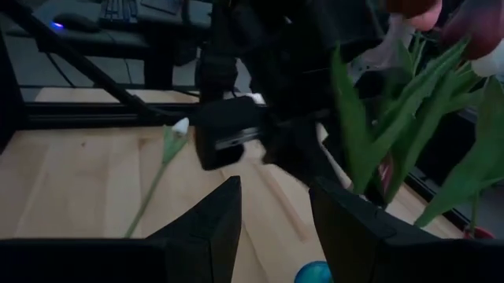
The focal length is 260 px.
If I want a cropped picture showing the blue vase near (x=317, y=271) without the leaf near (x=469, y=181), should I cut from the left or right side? right
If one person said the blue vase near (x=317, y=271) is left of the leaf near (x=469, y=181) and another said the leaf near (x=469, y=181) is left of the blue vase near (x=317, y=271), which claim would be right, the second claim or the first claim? the first claim
